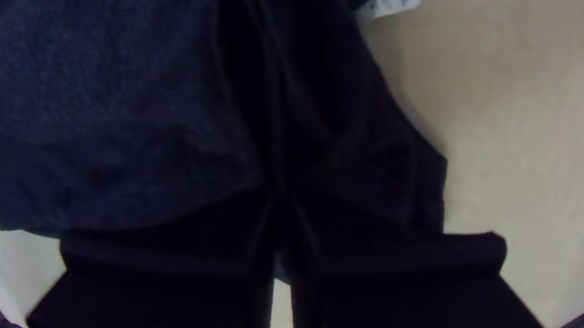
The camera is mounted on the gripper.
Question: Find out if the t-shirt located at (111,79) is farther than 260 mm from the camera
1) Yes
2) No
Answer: 2

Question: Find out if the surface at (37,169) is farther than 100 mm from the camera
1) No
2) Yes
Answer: 2

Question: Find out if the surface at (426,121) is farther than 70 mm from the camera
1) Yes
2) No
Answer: 1

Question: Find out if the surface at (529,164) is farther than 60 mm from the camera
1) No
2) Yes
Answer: 2

